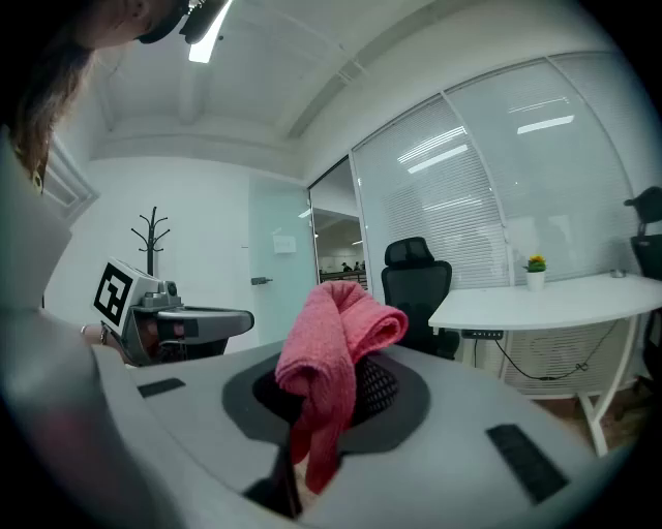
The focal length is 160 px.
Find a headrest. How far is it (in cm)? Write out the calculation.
Location: (408, 252)
Opposite edges: (407, 238), (410, 264)
Apparent size = sqrt((410 - 407)^2 + (264 - 238)^2) = 26 px
Actual size ≈ 18.2 cm
Distance from the camera = focal length * actual size / apparent size = 160 * 18.2 / 26 = 112.0 cm
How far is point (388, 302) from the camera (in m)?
1.158
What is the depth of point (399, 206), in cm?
120.9
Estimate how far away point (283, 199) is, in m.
1.966
